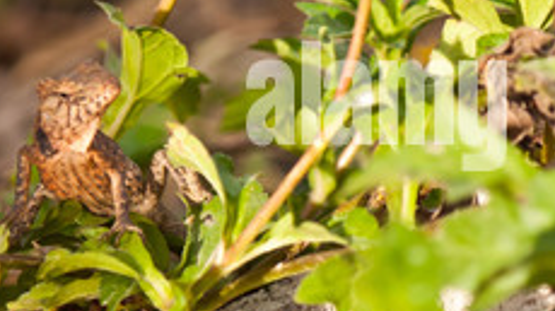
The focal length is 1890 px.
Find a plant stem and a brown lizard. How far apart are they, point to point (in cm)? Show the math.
Plant stem: at (322, 136), depth: about 51.5 cm
Brown lizard: at (88, 157), depth: about 54.1 cm
Offset in the image plane: about 6.8 cm
Depth offset = 54.1 - 51.5 = 2.6 cm
Distance = sqrt(offset in the image plane^2 + depth offset^2) = sqrt(6.8^2 + 2.6^2) = 7.3 cm
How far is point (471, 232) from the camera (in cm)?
41.5
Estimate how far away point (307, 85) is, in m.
0.566
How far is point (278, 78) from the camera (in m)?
0.574
